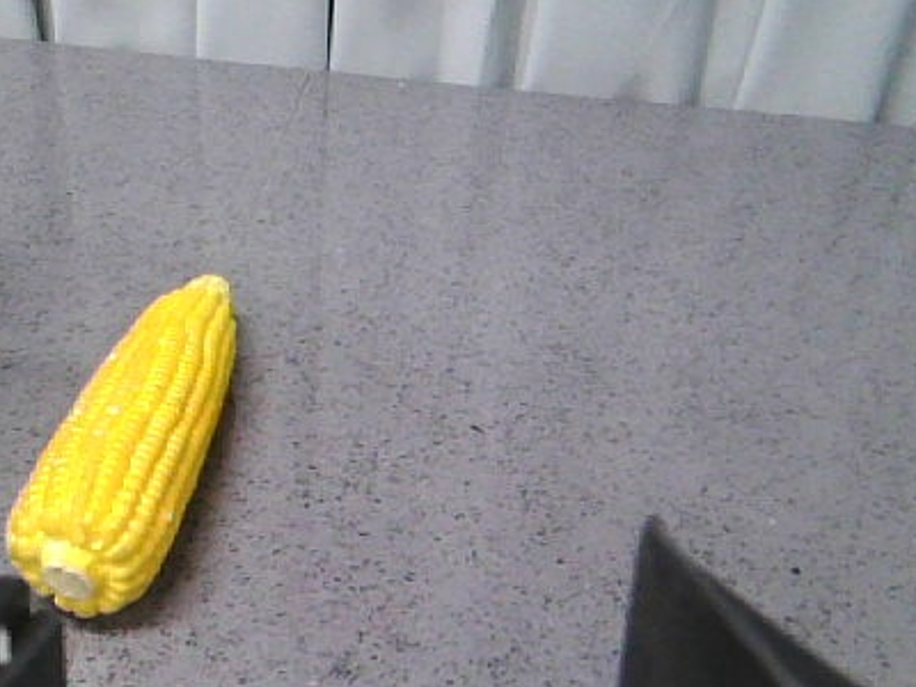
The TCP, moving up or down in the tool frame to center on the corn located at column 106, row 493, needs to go 3.8 in down.
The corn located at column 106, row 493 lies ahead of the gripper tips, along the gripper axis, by 8.4 in.
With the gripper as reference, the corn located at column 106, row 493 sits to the left.
